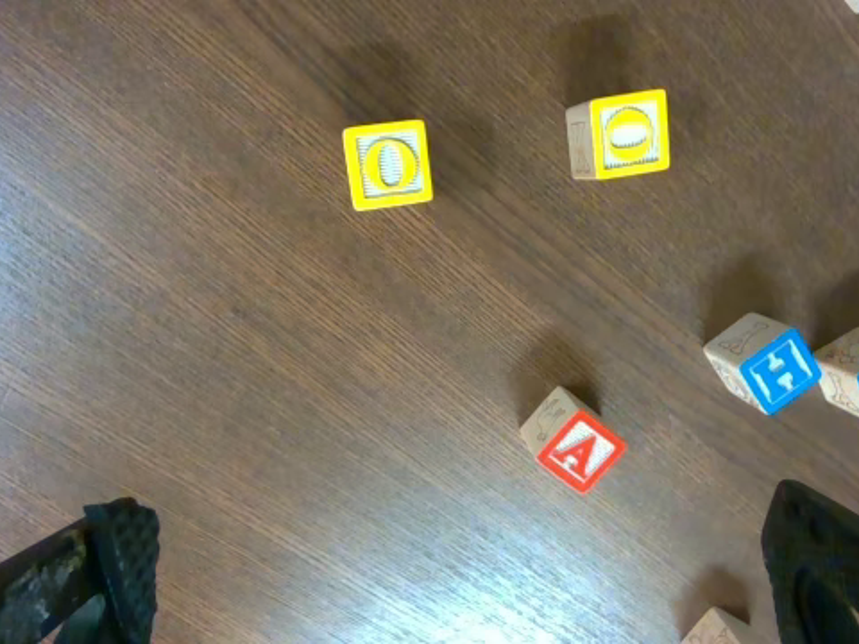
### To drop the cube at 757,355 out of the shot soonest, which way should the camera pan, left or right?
left

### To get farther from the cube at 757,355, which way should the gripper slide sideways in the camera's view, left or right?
left

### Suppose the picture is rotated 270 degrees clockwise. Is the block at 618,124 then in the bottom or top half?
top

